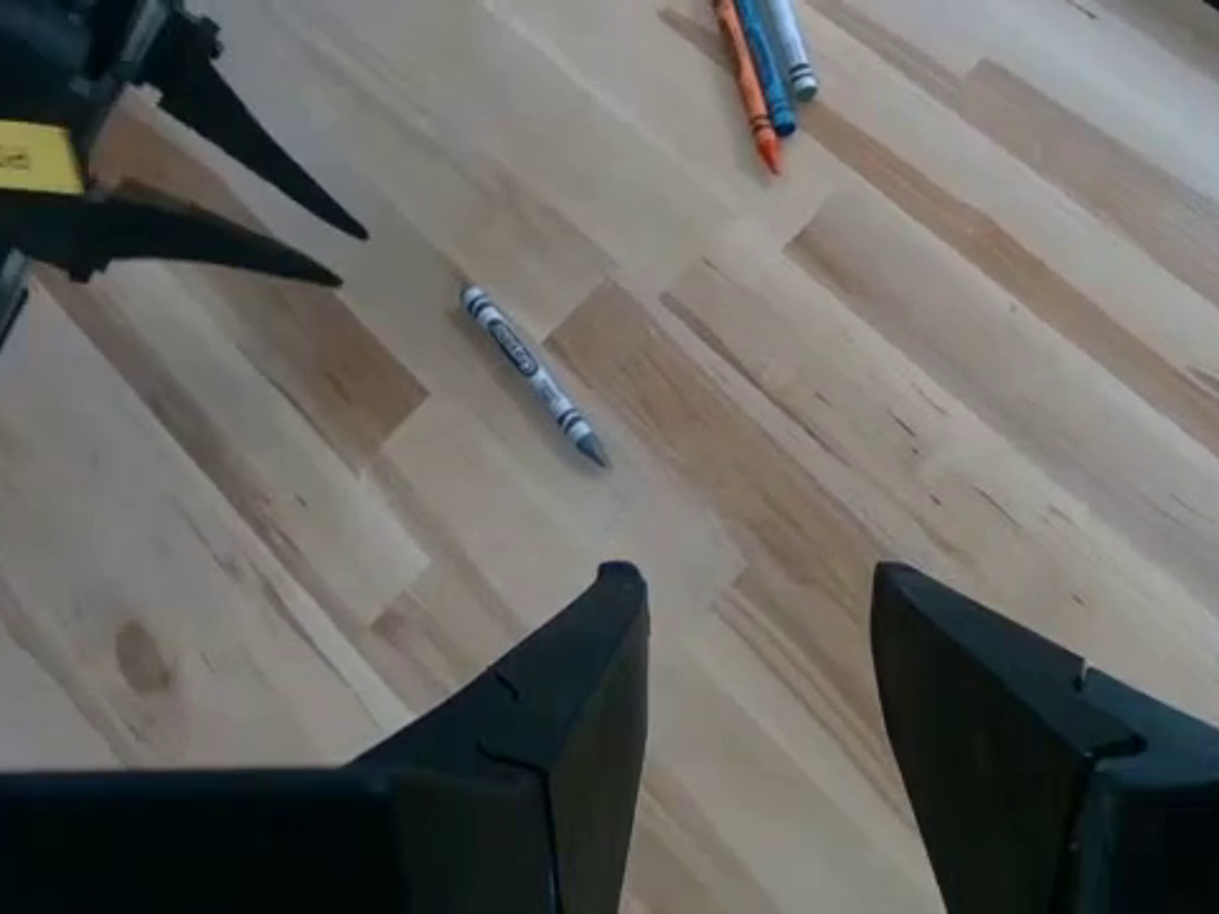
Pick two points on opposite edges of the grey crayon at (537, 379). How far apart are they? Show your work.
True size ≈ 9.1 cm
Endpoints: (466, 289), (606, 466)
Size in pixels = √((606 − 466)² + (466 − 289)²) = 226 px
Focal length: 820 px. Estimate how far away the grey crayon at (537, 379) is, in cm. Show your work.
Depth = focal length × true size / size in pixels = 820 × 9.1 / 226 = 33.0 cm
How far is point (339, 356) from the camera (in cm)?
33.3
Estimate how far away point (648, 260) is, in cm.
32.5
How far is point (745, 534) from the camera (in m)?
0.30
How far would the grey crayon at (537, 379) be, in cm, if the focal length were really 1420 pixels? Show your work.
Depth = focal length × true size / size in pixels = 1420 × 9.1 / 226 = 57.2 cm
